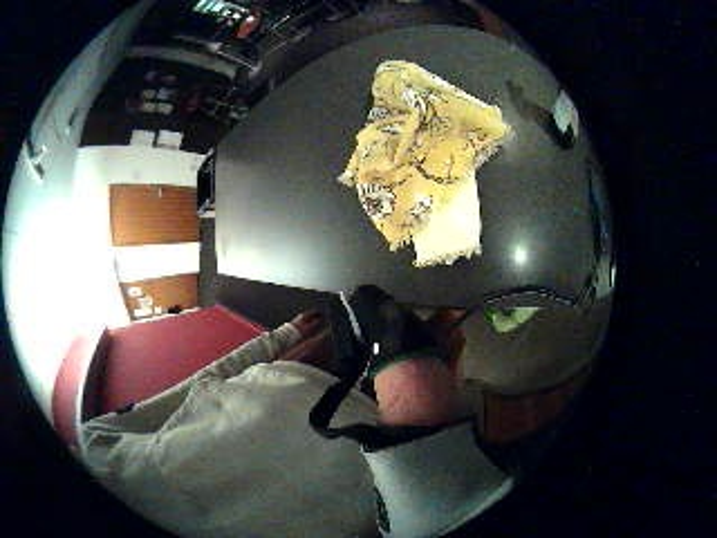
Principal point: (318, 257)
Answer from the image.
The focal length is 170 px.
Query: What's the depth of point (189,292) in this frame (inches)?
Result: It's about 122.3 inches away.
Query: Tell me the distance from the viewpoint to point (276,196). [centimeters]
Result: Somewhere near 43.9 centimeters.
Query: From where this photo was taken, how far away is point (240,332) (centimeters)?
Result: It's 176.6 centimeters away.
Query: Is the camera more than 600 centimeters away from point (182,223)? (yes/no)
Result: No.
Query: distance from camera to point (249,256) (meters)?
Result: 0.540 meters.
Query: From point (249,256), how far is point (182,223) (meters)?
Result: It's about 3.160 meters.
